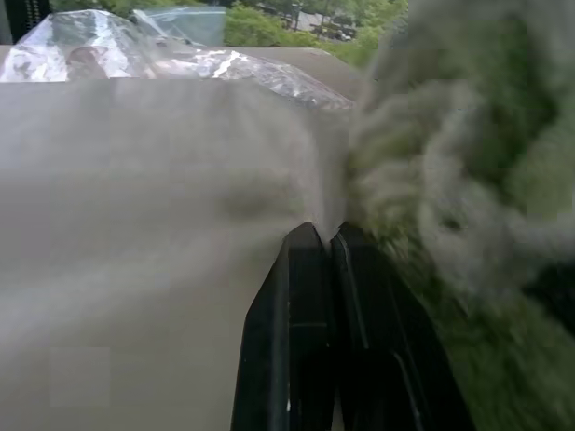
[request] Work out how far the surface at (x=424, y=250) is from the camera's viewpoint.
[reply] About 81 mm
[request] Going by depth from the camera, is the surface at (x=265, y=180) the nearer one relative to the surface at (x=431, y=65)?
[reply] No
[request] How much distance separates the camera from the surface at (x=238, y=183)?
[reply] About 113 mm
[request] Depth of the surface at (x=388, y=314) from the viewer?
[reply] About 63 mm
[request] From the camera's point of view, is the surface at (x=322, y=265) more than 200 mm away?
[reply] No
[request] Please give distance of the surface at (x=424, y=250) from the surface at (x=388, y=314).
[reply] About 23 mm
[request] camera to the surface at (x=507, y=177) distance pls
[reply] About 73 mm
